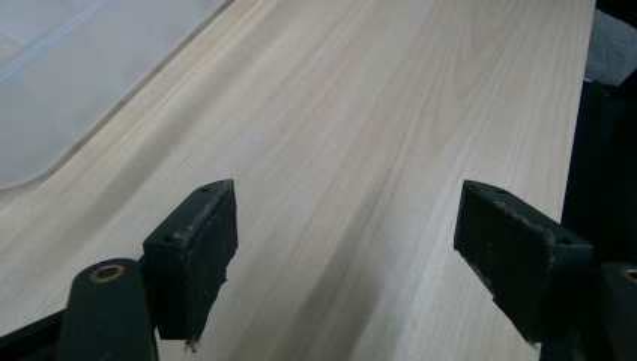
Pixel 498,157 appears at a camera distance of 169 millimetres.
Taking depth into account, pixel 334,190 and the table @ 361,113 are 45 millimetres apart.
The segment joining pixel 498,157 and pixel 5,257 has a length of 215 millimetres.
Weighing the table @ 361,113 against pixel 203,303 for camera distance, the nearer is pixel 203,303.
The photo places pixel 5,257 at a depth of 115 millimetres.
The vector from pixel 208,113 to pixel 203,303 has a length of 99 millimetres.
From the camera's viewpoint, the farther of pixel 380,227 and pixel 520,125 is pixel 520,125.
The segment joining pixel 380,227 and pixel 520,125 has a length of 106 millimetres.
